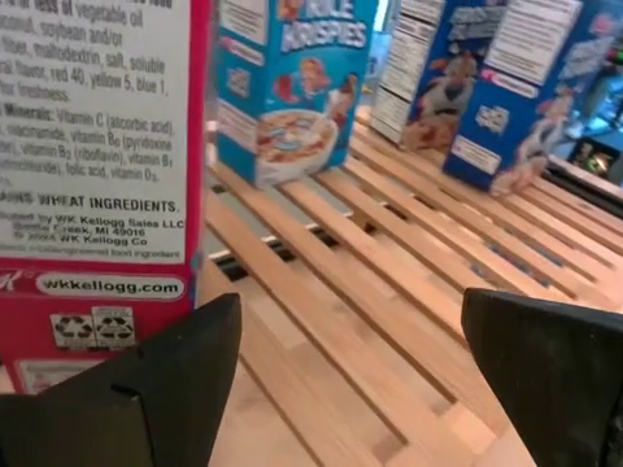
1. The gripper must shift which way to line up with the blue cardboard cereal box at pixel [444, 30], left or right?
Right
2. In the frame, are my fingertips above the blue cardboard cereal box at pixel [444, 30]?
No
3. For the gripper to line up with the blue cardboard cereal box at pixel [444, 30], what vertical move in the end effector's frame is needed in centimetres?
Up by 8.9 centimeters
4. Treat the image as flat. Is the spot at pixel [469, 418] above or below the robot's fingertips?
Below
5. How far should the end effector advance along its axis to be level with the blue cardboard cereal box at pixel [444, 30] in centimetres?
20.3 centimeters
